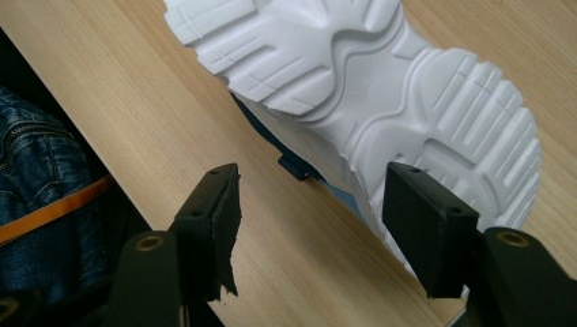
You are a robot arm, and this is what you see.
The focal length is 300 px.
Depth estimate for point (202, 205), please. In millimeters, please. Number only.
74
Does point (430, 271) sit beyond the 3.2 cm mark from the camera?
Yep.
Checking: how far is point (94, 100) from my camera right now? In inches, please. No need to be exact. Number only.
9
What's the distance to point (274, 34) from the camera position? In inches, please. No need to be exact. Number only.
4
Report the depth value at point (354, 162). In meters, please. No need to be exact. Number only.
0.12
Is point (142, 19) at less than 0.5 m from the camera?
Yep.
